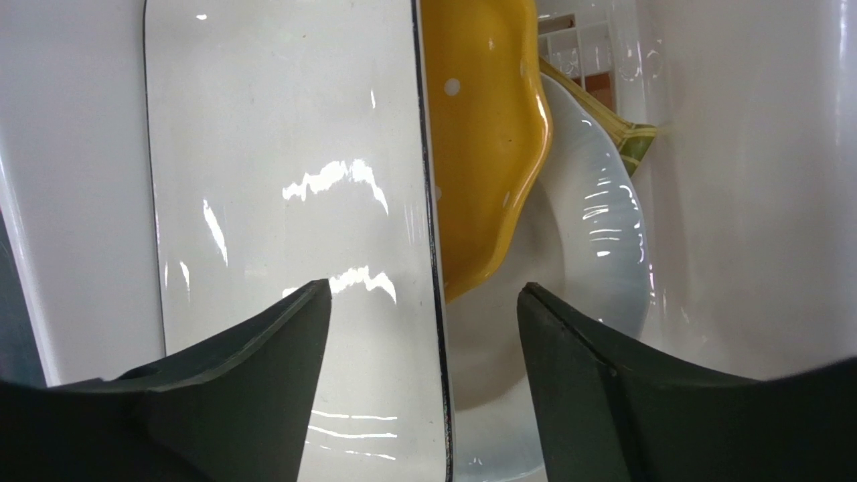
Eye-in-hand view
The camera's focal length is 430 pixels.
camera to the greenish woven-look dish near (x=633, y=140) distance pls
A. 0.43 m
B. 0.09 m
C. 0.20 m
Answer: C
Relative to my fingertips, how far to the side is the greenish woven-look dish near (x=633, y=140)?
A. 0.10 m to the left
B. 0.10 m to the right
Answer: B
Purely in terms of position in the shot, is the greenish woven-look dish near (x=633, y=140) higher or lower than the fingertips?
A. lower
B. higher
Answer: B
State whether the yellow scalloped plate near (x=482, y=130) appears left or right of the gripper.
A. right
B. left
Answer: A
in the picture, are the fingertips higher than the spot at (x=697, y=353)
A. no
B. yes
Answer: B
